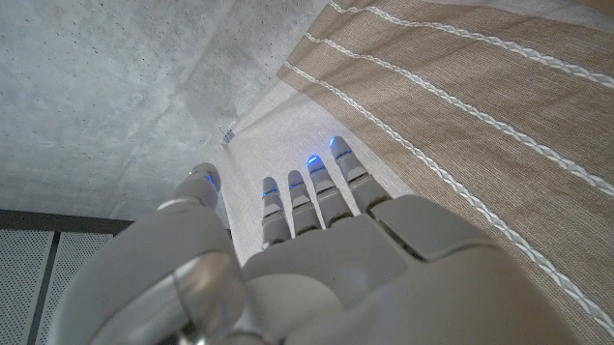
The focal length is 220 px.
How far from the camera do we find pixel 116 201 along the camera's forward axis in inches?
40.53

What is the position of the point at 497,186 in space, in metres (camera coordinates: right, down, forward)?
(0.288, 0.019, 0.335)

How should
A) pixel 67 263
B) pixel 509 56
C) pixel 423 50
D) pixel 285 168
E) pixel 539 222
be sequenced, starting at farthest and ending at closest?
pixel 67 263, pixel 285 168, pixel 423 50, pixel 509 56, pixel 539 222

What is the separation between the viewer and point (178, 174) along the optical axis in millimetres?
1049

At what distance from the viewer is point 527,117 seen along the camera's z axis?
342mm

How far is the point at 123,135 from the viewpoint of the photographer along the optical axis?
822 millimetres

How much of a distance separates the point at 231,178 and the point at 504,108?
2.353ft

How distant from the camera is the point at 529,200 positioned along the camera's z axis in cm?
31.1

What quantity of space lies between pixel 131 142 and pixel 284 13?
2.437 ft

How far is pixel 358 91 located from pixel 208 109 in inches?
24.50

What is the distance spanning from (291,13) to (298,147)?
0.45 m

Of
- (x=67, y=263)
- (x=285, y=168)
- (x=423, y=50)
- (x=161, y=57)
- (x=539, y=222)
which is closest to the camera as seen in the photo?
(x=539, y=222)

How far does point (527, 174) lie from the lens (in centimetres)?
32.0

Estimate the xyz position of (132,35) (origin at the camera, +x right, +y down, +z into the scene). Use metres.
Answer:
(-0.512, -0.370, 0.633)

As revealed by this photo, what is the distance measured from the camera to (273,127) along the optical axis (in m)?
0.72

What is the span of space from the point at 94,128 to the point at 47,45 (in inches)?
10.23

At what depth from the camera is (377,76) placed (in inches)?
20.50

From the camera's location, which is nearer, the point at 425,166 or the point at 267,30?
the point at 425,166

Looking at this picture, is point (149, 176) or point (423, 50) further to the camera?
point (149, 176)

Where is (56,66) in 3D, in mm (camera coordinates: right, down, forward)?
(-723, -282, 615)

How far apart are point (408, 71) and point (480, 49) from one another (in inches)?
4.70

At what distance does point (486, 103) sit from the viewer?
380 mm

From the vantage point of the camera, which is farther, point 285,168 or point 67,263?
point 67,263
